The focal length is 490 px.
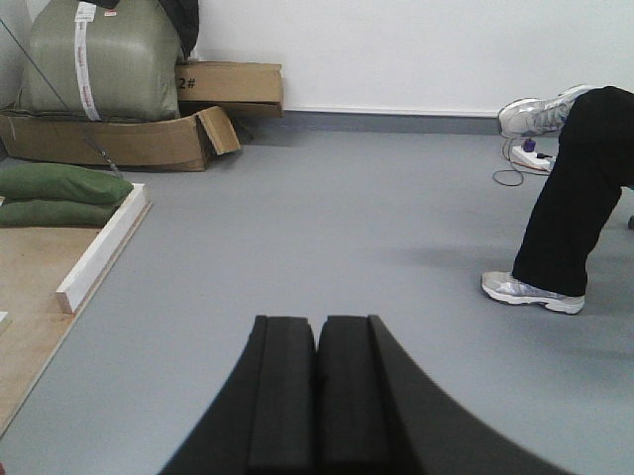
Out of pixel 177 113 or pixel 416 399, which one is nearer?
pixel 416 399

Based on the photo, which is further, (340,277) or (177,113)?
(177,113)

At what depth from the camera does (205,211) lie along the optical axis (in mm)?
1952

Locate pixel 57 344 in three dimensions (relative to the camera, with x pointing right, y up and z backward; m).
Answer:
(-0.686, -0.325, -1.320)

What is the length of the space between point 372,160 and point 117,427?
1649 mm

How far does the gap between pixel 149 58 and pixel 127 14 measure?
217 millimetres

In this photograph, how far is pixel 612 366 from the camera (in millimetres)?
1306

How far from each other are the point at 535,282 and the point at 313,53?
1.609 metres

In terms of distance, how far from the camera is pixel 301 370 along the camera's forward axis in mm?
108

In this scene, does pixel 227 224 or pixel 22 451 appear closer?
pixel 22 451

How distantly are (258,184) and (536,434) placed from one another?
1435 mm

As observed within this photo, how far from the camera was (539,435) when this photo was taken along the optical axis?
1.126m

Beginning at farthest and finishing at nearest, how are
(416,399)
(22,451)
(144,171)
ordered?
(144,171)
(22,451)
(416,399)

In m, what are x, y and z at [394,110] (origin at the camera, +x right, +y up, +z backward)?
(0.423, 0.605, -2.631)

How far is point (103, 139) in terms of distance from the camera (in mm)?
2135

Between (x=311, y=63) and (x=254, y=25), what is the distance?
0.337m

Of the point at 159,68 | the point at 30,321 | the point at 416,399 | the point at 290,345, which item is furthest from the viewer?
the point at 159,68

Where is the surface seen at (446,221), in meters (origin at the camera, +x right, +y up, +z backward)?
(0.508, 0.007, -1.916)

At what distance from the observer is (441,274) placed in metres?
1.629

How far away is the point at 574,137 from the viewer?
4.064ft

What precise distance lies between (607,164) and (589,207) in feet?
0.400

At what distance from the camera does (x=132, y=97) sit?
6.635 ft

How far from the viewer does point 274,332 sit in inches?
4.76
